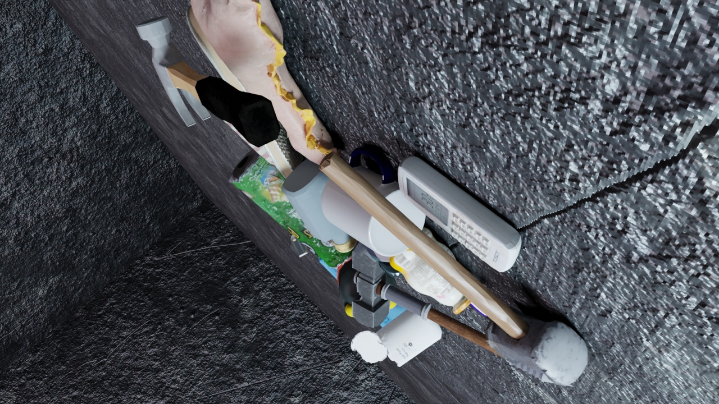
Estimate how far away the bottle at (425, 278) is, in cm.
60.8
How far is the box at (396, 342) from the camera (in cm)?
94.6
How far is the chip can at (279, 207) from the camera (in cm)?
79.7
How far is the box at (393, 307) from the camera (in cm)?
106.8
